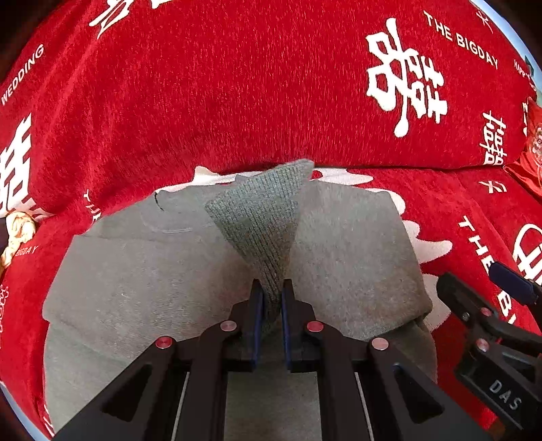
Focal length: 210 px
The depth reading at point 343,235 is 18.1 centimetres.
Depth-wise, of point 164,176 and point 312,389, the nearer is point 312,389.
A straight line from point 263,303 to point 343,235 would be 11.1 centimetres long.
